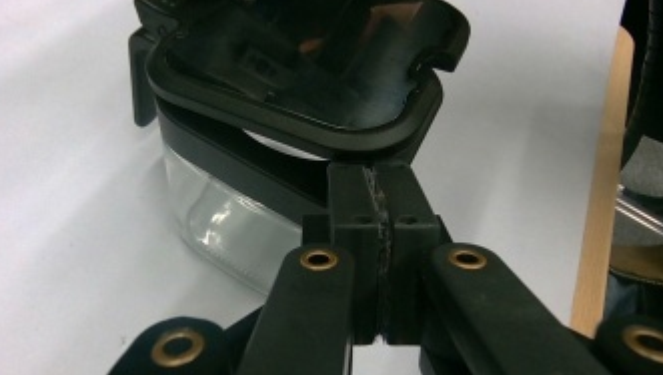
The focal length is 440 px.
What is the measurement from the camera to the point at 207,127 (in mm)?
114

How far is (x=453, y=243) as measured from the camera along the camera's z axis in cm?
8.0

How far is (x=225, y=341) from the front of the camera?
6.0 cm

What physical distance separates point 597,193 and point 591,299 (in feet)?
0.245

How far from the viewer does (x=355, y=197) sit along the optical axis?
8.9 centimetres

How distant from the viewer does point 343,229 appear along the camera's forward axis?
0.266 ft

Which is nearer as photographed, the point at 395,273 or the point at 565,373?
the point at 565,373

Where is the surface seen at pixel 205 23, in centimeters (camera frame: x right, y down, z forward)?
(-3.7, -4.8, 12.8)

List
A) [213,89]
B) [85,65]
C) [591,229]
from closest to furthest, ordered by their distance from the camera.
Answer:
[213,89] → [85,65] → [591,229]

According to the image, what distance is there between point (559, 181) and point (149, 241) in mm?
226

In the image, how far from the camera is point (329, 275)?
72 millimetres

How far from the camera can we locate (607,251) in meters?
0.233

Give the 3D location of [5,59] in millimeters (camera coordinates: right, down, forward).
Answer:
(-158, -62, 210)

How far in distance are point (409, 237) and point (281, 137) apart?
0.149 ft

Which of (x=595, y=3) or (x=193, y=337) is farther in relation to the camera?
(x=595, y=3)

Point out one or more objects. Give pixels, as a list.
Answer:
- clear container [211,215]

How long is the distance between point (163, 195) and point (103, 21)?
0.120 m

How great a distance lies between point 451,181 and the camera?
236 mm
